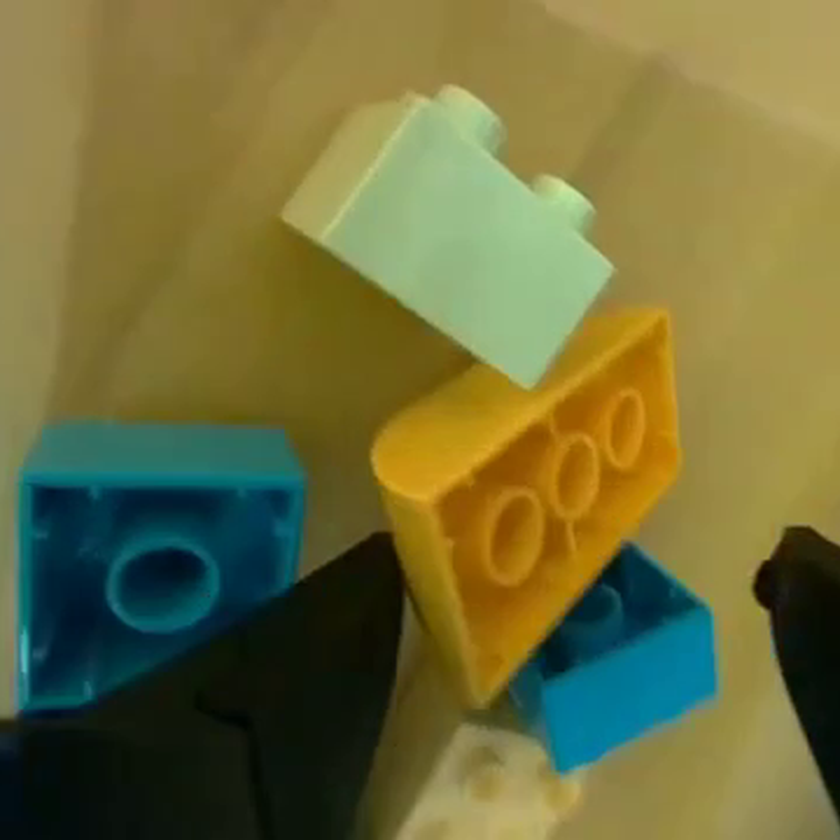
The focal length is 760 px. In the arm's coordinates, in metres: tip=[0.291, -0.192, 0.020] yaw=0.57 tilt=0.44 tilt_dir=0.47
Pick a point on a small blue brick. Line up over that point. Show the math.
Small blue brick: at (614, 654)
Where the gripper would land: (585, 559)
Offset right in the picture ≈ 0.004 m
Offset up in the picture ≈ -0.016 m
Picture right, in the arm's axes = (cos(yaw), sin(yaw)) = (cos(0.57), sin(0.57)) = (0.842, 0.540)
Picture up, in the arm's axes = (-sin(yaw), cos(yaw)) = (-0.540, 0.842)
Move = offset right × picture right + offset up × picture up = 0.004 × (0.842, 0.540) + (-0.016) × (-0.540, 0.842) = (0.012, -0.011) m
New position = tip + move = (0.291, -0.192) + (0.012, -0.011) = (0.303, -0.203) m
Distance to move = √(0.012² + (-0.011)²) = 0.016 m
Lined up already (within 0.02 m)? 0.016 < 0.02, so yes
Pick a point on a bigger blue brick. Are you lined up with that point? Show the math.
Bigger blue brick: at (155, 561)
Where the gripper would land: (585, 559)
Offset right in the picture ≈ -0.056 m
Offset up in the picture ≈ 0.007 m
Picture right, in the arm's axes = (cos(yaw), sin(yaw)) = (cos(0.57), sin(0.57)) = (0.842, 0.540)
Picture up, in the arm's axes = (-sin(yaw), cos(yaw)) = (-0.540, 0.842)
Move = offset right × picture right + offset up × picture up = -0.056 × (0.842, 0.540) + 0.007 × (-0.540, 0.842) = (-0.051, -0.024) m
New position = tip + move = (0.291, -0.192) + (-0.051, -0.024) = (0.240, -0.216) m
Distance to move = √((-0.051)² + (-0.024)²) = 0.056 m
Lined up (within 0.02 m)? 0.056 ≥ 0.02, so no
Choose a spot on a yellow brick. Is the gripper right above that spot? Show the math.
Yellow brick: at (533, 505)
Where the gripper would land: (585, 559)
Offset right in the picture ≈ -0.011 m
Offset up in the picture ≈ 0.013 m
Picture right, in the arm's axes = (cos(yaw), sin(yaw)) = (cos(0.57), sin(0.57)) = (0.842, 0.540)
Picture up, in the arm's axes = (-sin(yaw), cos(yaw)) = (-0.540, 0.842)
Move = offset right × picture right + offset up × picture up = -0.011 × (0.842, 0.540) + 0.013 × (-0.540, 0.842) = (-0.016, 0.005) m
New position = tip + move = (0.291, -0.192) + (-0.016, 0.005) = (0.275, -0.187) m
Distance to move = √((-0.016)² + 0.005²) = 0.017 m
Lined up (within 0.02 m)? 0.017 < 0.02, so yes
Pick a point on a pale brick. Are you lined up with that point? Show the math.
Pale brick: at (451, 234)
Where the gripper would land: (585, 559)
Offset right in the picture ≈ -0.020 m
Offset up in the picture ≈ 0.047 m
Picture right, in the arm's axes = (cos(yaw), sin(yaw)) = (cos(0.57), sin(0.57)) = (0.842, 0.540)
Picture up, in the arm's axes = (-sin(yaw), cos(yaw)) = (-0.540, 0.842)
Move = offset right × picture right + offset up × picture up = -0.020 × (0.842, 0.540) + 0.047 × (-0.540, 0.842) = (-0.042, 0.029) m
New position = tip + move = (0.291, -0.192) + (-0.042, 0.029) = (0.249, -0.163) m
Distance to move = √((-0.042)² + 0.029²) = 0.051 m
Lined up (within 0.02 m)? 0.051 ≥ 0.02, so no
